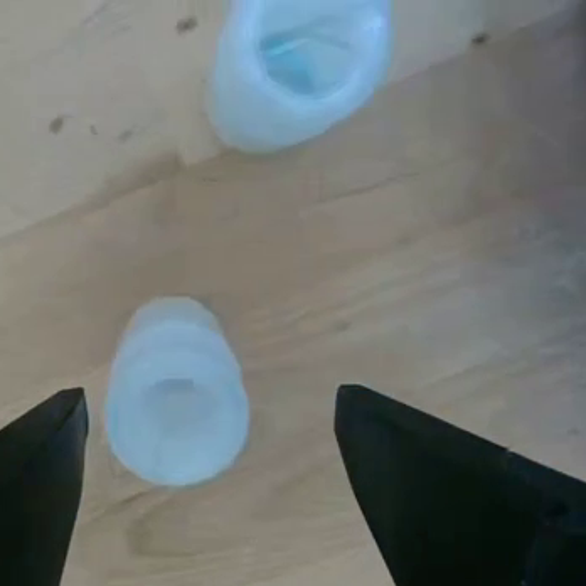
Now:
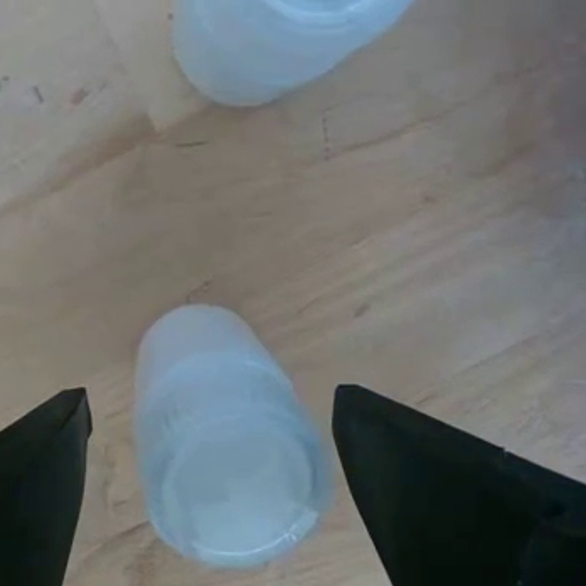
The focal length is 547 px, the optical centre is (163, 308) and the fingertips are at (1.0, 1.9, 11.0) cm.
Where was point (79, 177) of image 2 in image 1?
[121, 198]
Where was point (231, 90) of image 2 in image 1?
[244, 140]
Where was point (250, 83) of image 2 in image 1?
[259, 138]
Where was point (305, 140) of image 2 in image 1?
[304, 185]
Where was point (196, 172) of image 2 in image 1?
[214, 202]
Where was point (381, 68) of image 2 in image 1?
[369, 132]
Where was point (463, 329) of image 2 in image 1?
[430, 350]
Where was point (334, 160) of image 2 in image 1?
[326, 203]
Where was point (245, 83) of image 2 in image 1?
[255, 138]
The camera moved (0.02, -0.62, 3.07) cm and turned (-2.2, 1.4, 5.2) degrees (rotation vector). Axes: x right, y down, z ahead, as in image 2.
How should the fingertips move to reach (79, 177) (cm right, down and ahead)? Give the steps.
Match in image 1: (121, 198)
Lens distortion: small
Corrected for the turn = (121, 198) rotated by (2.2, -1.4, -5.2) degrees = (96, 181)
Shift in x = 96 - 79 = 17 px
Pixels from centre = 96 - 163 = -67 px
Depth = (focal length · move right - pixels from centre · move ahead) / shift = (547 · 0.02 - (-67) · 3.07) / 17 = (10.94 - (-205.69)) / 17 = 216.63 / 17 = 12.7 cm
Right of the camera = (x - centre x) · depth / focal length = (79 - 163) · 12.7 / 547 = -2.0 cm
Down from the camera = (y - centre y) · depth / focal length = (177 - 308) · 12.7 / 547 = -3.0 cm
From the fingertips = (right, down, depth) - fingertips = (-2.0, -3.0, 12.7) - (1.0, 1.9, 11.0) = (-3.0, -4.9, 1.7) cm
Between the fingers? no
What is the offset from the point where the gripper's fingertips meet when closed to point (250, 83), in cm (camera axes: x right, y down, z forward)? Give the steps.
Match in image 1: (259, 138)
Lens distortion: small
Corrected for the turn = (259, 138) rotated by (2.2, -1.4, -5.2) degrees = (230, 108)
Shift in y = 108 - 83 = 25 px
Pixels from centre = 108 - 308 = -200 px
Depth = (focal length · move down - pixels from centre · move ahead) / shift = (547 · (-0.62) - (-200) · 3.07) / 25 = (-339.14 - (-614)) / 25 = 274.86 / 25 = 11.0 cm
Right of the camera = (x - centre x) · depth / focal length = (250 - 163) · 11.0 / 547 = 1.7 cm
Down from the camera = (y - centre y) · depth / focal length = (83 - 308) · 11.0 / 547 = -4.5 cm
From the fingertips = (right, down, depth) - fingertips = (1.7, -4.5, 11.0) - (1.0, 1.9, 11.0) = (0.7, -6.4, 0.0) cm
Between the fingers? no
